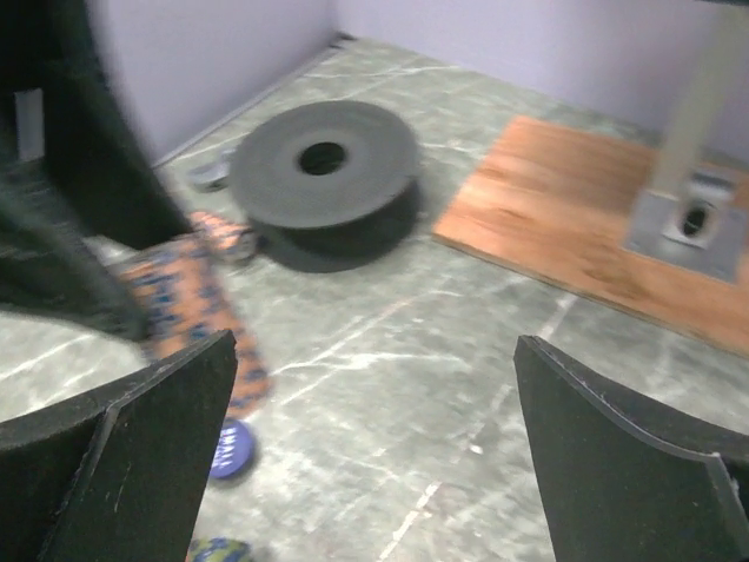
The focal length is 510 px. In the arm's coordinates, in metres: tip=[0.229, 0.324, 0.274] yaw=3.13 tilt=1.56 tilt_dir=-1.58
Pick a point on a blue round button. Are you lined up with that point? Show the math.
Blue round button: pixel (236, 444)
Going straight down, the gripper lands at: (429, 550)
Gap right in the image: about -0.147 m
Gap up in the image: about 0.073 m
Image right, in the arm's axes = (cos(yaw), sin(yaw)) = (cos(3.13), sin(3.13)) = (-1.000, 0.012)
Image up, in the arm's axes = (-sin(yaw), cos(yaw)) = (-0.012, -1.000)
Move = gap right * image right + gap up * image up = -0.147 * (-1.000, 0.012) + 0.073 * (-0.012, -1.000) = (0.146, -0.075) m
New position = tip + move = (0.229, 0.324) + (0.146, -0.075) = (0.375, 0.249) m
Distance to move = sqrt(0.146^2 + (-0.075)^2) = 0.164 m
Lined up (within 0.02 m)? 0.164 >= 0.02, so no
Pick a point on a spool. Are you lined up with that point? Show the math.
Spool: pixel (326, 187)
Going straight down, the gripper lands at: (429, 550)
Gap right in the image: about -0.084 m
Gap up in the image: about 0.303 m
Image right, in the arm's axes = (cos(yaw), sin(yaw)) = (cos(3.13), sin(3.13)) = (-1.000, 0.012)
Image up, in the arm's axes = (-sin(yaw), cos(yaw)) = (-0.012, -1.000)
Move = gap right * image right + gap up * image up = -0.084 * (-1.000, 0.012) + 0.303 * (-0.012, -1.000) = (0.080, -0.304) m
New position = tip + move = (0.229, 0.324) + (0.080, -0.304) = (0.309, 0.020) m
Distance to move = sqrt(0.080^2 + (-0.304)^2) = 0.314 m
Lined up (within 0.02 m)? 0.314 >= 0.02, so no
